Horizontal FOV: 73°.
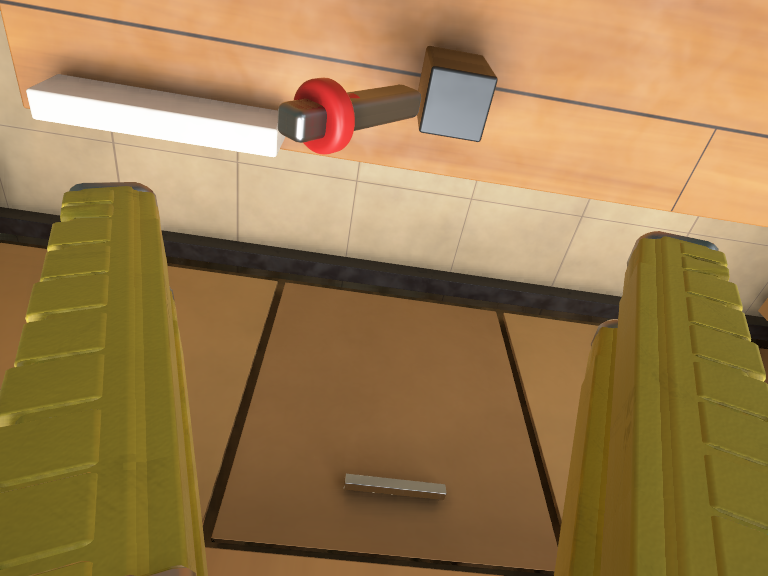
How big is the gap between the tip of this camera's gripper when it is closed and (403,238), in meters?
1.277

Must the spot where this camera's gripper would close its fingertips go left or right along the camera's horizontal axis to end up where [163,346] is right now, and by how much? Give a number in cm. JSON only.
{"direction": "left", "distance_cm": 3.9}

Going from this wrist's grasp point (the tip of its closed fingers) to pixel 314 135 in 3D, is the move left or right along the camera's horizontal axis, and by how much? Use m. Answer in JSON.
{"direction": "left", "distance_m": 0.036}

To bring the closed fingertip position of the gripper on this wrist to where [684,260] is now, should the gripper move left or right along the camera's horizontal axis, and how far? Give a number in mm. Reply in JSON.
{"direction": "right", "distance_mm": 68}

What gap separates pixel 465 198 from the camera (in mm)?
1344

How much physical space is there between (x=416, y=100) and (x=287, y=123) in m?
0.088

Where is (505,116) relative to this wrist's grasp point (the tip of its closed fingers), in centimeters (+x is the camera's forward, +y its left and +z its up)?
(22.9, -8.5, 12.0)

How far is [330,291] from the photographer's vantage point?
138.2cm

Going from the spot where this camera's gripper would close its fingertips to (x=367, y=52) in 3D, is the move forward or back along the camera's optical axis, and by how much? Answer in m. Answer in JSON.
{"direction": "forward", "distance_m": 0.205}

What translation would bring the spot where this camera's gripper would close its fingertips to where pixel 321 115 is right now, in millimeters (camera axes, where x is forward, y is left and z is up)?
(98, 32, 77)

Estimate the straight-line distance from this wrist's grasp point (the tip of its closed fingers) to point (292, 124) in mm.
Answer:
126

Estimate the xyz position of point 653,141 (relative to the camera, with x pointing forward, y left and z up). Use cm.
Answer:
(38.5, -20.0, 10.9)

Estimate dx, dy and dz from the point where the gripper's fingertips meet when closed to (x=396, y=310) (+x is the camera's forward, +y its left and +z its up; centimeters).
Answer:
(121.5, -3.0, -6.3)

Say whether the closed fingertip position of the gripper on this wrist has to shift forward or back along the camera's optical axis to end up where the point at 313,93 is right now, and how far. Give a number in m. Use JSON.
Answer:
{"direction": "forward", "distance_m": 0.101}

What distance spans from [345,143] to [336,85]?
27 mm

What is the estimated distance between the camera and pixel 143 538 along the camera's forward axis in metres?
0.060

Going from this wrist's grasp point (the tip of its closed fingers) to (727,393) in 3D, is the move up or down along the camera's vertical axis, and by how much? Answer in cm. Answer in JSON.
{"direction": "down", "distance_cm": 2.1}

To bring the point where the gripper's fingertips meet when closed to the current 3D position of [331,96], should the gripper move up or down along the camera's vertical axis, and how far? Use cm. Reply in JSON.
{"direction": "up", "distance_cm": 8.6}

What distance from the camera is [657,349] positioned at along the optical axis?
0.097 meters
